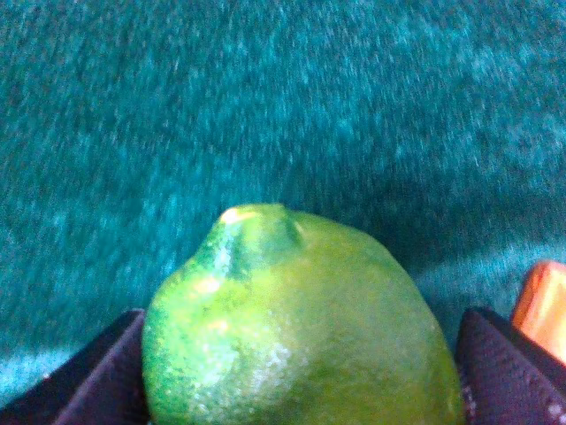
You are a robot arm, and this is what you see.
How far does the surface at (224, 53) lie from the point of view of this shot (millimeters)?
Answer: 178
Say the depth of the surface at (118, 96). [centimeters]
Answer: 17.7
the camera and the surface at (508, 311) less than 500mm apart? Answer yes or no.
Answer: Yes.
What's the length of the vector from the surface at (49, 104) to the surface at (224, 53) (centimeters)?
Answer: 5.9
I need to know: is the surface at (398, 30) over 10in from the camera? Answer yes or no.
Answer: No.
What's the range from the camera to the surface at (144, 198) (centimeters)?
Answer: 18.9
